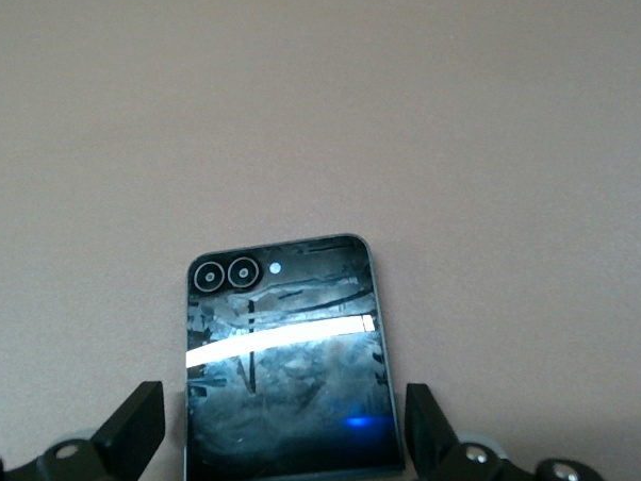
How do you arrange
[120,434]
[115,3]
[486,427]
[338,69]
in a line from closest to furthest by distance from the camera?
[120,434] < [486,427] < [338,69] < [115,3]

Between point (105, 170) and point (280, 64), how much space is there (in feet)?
0.34

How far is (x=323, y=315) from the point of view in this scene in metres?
0.15

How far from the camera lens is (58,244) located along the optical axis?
19.2 cm

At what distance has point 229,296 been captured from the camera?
155 mm

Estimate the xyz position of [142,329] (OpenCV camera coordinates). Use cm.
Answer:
(-7.5, 3.8, 17.2)

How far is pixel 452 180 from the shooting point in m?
0.18

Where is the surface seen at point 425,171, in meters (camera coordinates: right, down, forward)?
(0.046, -0.030, 0.183)

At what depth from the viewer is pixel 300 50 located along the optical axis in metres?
0.22

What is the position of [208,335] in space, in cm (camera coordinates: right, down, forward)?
(-4.1, 3.5, 15.1)

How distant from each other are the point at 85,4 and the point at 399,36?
0.19 meters

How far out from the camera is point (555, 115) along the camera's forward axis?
18.5 cm

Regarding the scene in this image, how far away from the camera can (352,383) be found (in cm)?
13.9

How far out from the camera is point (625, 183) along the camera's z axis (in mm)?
170

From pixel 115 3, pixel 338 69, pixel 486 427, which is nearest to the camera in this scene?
pixel 486 427

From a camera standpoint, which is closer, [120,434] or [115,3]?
[120,434]

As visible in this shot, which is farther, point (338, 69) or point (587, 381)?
point (338, 69)

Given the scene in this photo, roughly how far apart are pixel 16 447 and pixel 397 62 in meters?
0.24

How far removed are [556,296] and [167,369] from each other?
155 millimetres

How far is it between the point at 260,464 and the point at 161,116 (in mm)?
170

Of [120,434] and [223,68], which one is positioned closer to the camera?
[120,434]

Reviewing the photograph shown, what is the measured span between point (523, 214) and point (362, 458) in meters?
0.11

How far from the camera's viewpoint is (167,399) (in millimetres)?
161
